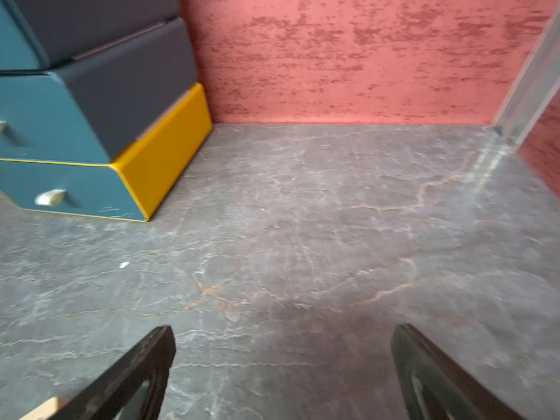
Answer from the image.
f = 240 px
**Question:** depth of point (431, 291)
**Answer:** 20.0 cm.

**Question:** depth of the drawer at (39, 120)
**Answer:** 19.1 cm.

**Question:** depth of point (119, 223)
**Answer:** 27.4 cm.

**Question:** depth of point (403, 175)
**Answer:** 30.0 cm.

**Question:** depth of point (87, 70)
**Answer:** 17.9 cm.

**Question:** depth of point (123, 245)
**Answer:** 25.1 cm.

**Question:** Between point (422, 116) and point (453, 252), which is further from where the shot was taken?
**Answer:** Point (422, 116).

